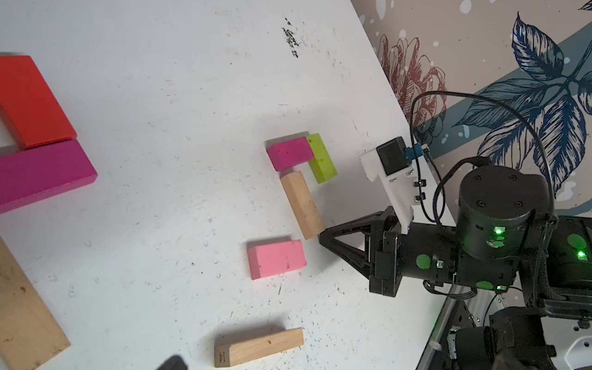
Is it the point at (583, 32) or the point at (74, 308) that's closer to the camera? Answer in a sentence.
Of the point at (583, 32) and the point at (74, 308), the one in front from the camera's view is the point at (74, 308).

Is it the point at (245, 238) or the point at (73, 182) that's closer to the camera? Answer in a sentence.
Of the point at (245, 238) and the point at (73, 182), the one in front from the camera's view is the point at (73, 182).

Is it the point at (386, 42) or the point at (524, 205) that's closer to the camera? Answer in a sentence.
Of the point at (386, 42) and the point at (524, 205), the one in front from the camera's view is the point at (524, 205).

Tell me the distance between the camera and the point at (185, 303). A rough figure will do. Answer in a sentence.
Along the camera's viewing axis, the point at (185, 303) is 0.27 metres out.

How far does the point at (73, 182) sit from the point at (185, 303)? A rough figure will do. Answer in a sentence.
From the point at (185, 303) to the point at (73, 182) it is 0.11 metres.

